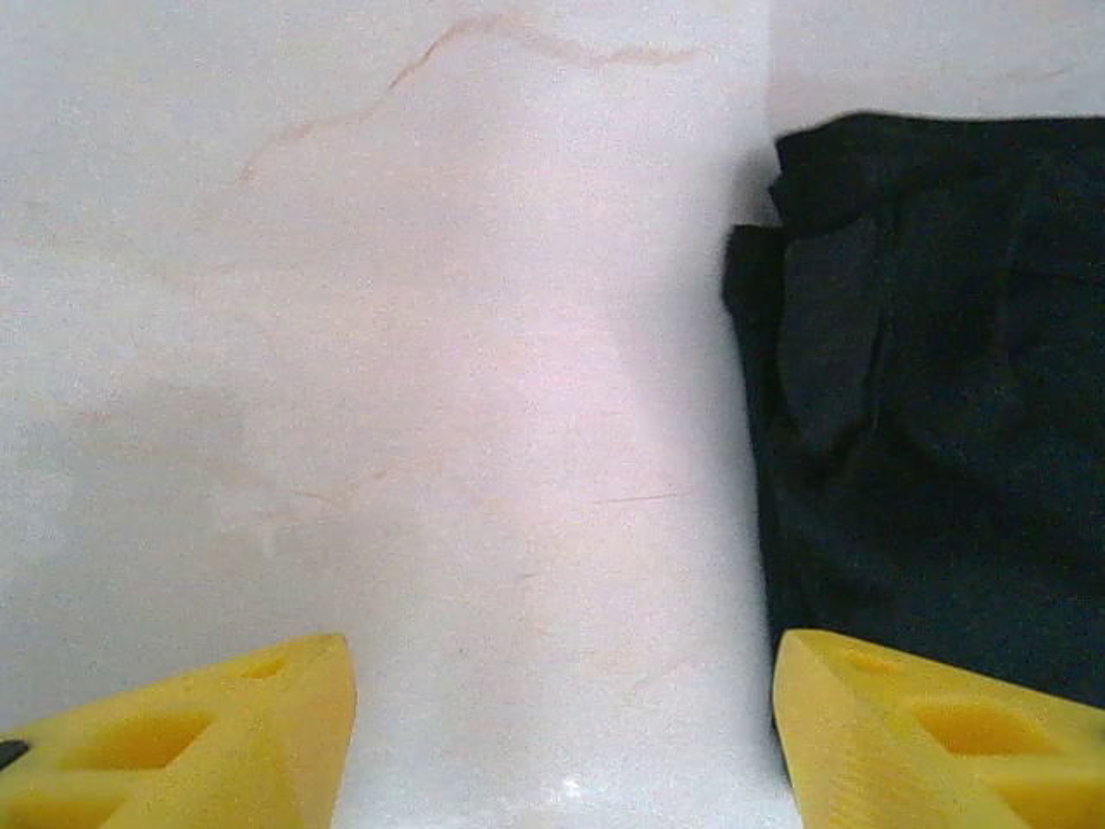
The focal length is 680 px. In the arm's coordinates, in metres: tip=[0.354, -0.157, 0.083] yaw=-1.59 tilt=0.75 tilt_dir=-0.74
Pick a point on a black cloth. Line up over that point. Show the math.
Black cloth: at (919, 311)
Spot straight below the gripper: (416, 600)
Offset right in the picture: about 0.129 m
Offset up in the picture: about 0.069 m
Picture right, in the arm's axes = (cos(yaw), sin(yaw)) = (cos(-1.59), sin(-1.59)) = (-0.019, -1.000)
Picture up, in the arm's axes = (-sin(yaw), cos(yaw)) = (1.000, -0.019)
Move = offset right * picture right + offset up * picture up = 0.129 * (-0.019, -1.000) + 0.069 * (1.000, -0.019) = (0.067, -0.130) m
Target = tip + move = (0.354, -0.157) + (0.067, -0.130) = (0.421, -0.287) m
Distance to move = sqrt(0.067^2 + (-0.130)^2) = 0.146 m
Lined up before the move (within 0.02 m)? 0.146 >= 0.02, so no
